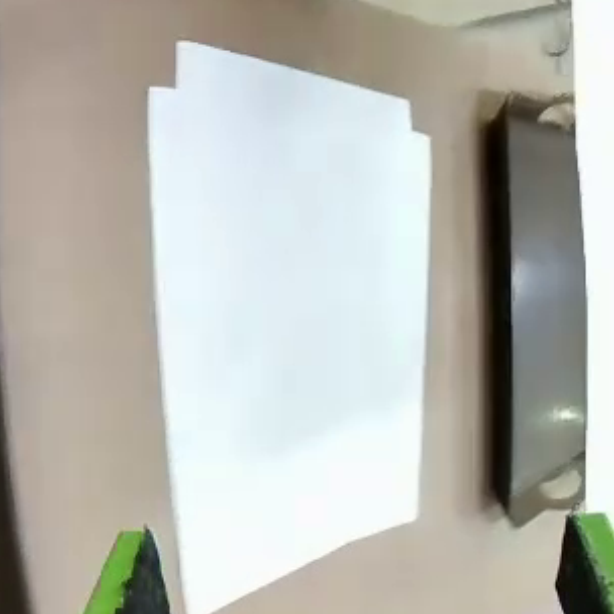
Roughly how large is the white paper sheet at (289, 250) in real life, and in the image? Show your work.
Real size: about 31.9 cm
Endpoints: (289, 69), (289, 572)
Apparent size = 572 - 69 = 503 px
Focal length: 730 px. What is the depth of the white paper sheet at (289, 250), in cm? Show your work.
Depth = focal length * real size / apparent size = 730 * 31.9 / 503 = 46.3 cm
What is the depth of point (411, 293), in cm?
53.5
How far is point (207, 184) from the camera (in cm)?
39.2
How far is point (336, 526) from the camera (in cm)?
48.3
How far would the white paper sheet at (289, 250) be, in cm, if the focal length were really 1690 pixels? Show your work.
Depth = focal length * real size / apparent size = 1690 * 31.9 / 503 = 107.2 cm
